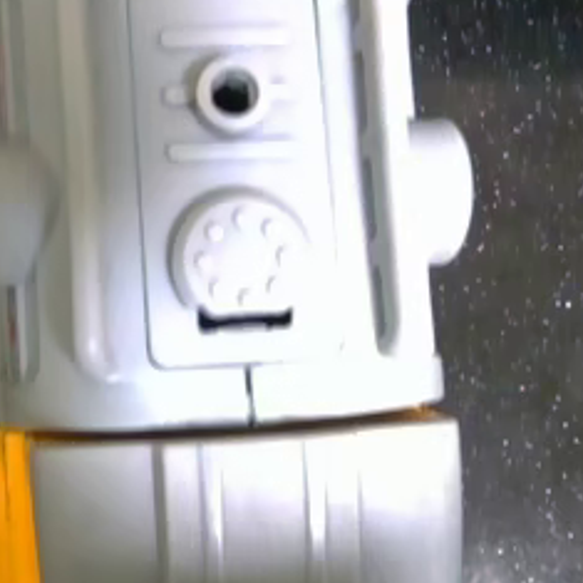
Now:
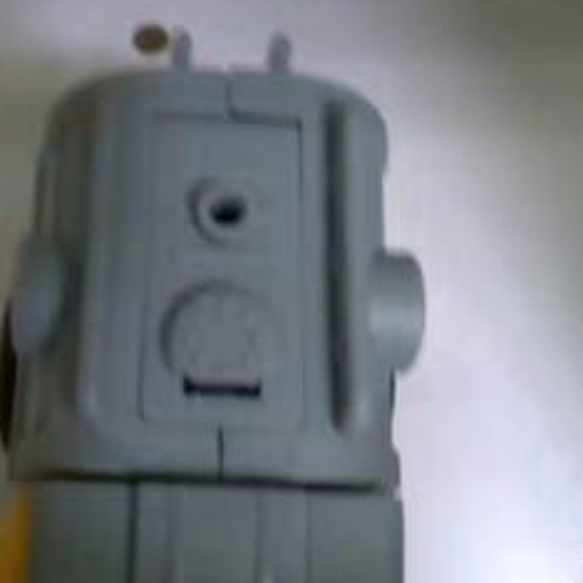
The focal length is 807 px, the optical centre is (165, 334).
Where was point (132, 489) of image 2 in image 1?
moved
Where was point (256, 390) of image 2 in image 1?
moved
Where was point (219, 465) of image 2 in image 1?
moved
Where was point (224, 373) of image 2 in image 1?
moved
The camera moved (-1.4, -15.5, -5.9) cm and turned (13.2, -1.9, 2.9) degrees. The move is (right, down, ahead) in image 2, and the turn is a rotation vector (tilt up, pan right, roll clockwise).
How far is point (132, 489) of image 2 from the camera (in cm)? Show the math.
Same point in image 1: it moved, so can't triangulate
Depth by eye ~ 9.1 cm
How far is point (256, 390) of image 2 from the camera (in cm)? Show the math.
Same point in image 1: it moved, so can't triangulate
Depth by eye ~ 8.9 cm
